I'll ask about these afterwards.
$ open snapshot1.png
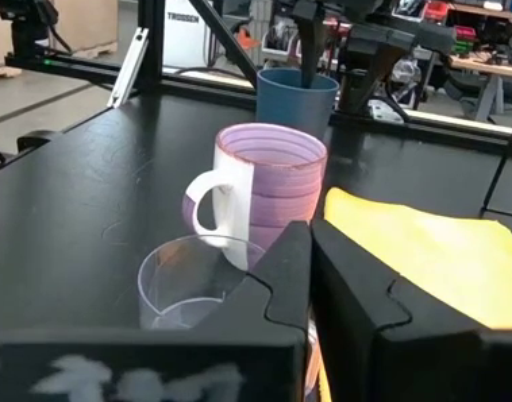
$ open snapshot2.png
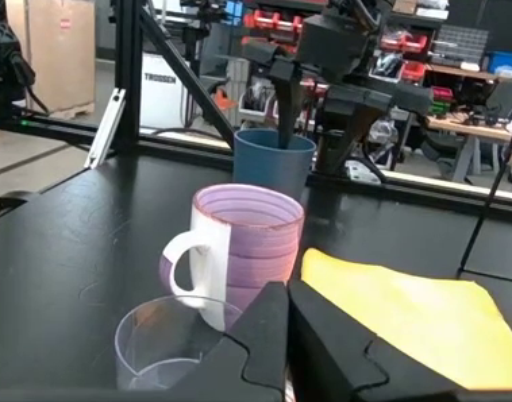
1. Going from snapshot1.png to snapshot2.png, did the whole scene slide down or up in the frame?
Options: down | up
down
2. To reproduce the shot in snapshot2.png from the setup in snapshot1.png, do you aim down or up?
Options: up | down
up
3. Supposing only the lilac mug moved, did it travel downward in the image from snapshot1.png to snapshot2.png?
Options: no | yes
yes
